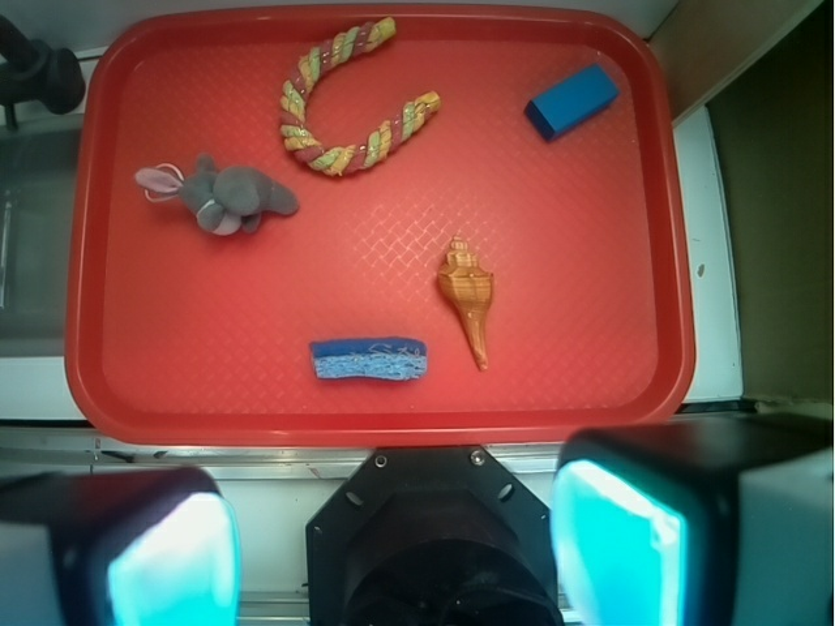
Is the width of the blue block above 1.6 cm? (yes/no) yes
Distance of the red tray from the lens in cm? 27.2 cm
